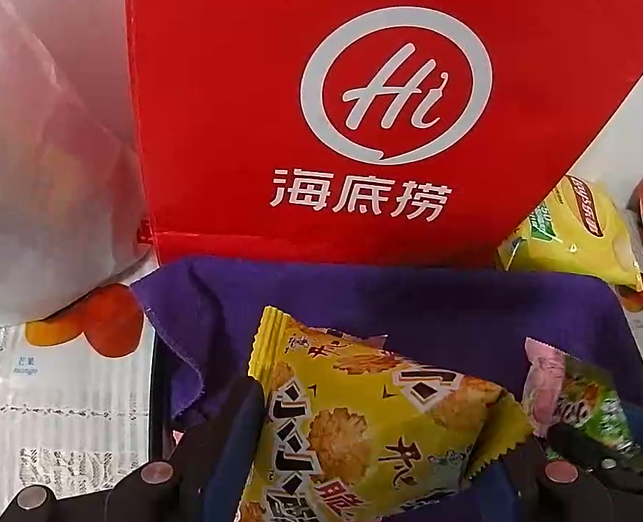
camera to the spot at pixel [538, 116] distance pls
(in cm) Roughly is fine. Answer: 19 centimeters
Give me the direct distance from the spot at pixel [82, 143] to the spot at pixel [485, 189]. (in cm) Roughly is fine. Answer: 22 centimeters
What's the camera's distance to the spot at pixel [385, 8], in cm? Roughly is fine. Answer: 14 centimeters
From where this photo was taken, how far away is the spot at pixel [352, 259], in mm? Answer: 271 millimeters
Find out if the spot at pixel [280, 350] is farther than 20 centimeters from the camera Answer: No
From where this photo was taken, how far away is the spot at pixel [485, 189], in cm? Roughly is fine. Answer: 23 centimeters
